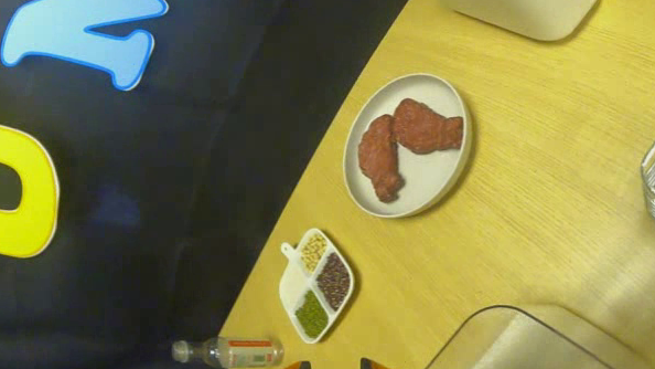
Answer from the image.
From the camera, how far is the surface at (186, 283)?
71.6 cm
From the camera, how far is the surface at (286, 304)?
56.5 cm
From the camera, how far is the surface at (518, 113)?
34.0 cm
